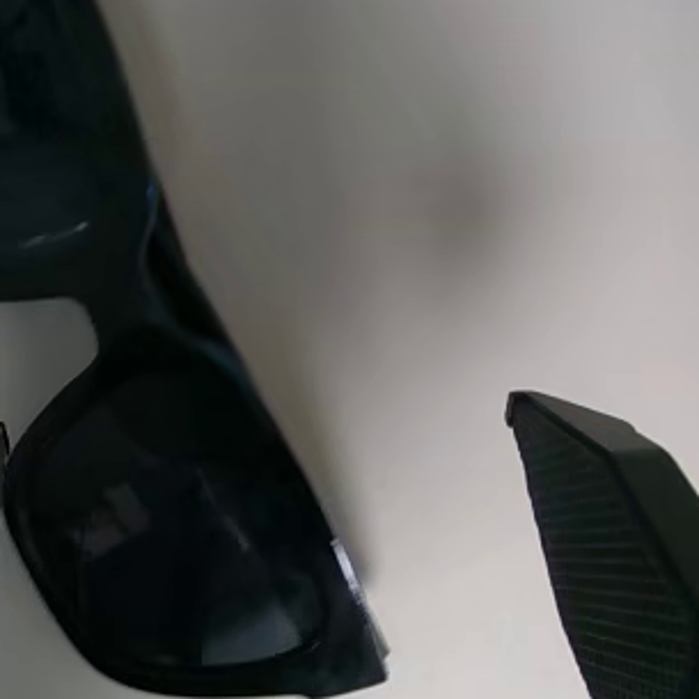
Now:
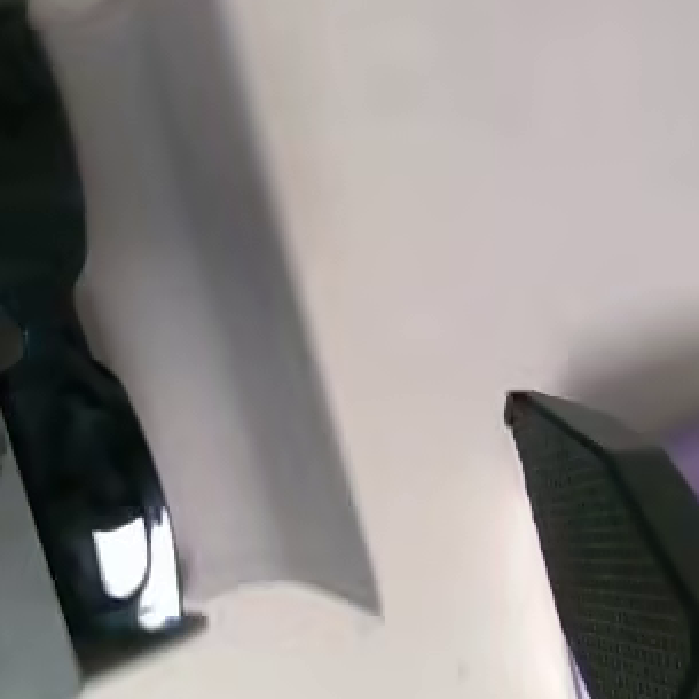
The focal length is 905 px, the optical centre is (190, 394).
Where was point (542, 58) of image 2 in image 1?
out of view
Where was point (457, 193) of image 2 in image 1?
out of view
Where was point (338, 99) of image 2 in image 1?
out of view
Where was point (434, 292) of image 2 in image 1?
out of view
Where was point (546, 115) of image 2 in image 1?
out of view
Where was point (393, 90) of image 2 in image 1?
out of view
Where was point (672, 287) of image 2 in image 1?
out of view
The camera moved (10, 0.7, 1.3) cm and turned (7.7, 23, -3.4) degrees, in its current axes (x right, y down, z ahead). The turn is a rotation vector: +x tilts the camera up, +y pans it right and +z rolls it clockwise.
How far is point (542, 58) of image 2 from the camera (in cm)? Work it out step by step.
In image 1: out of view, so can't triangulate
Depth ≈ 27.1 cm
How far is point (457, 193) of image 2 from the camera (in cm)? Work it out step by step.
In image 1: out of view, so can't triangulate
Depth ≈ 25.5 cm
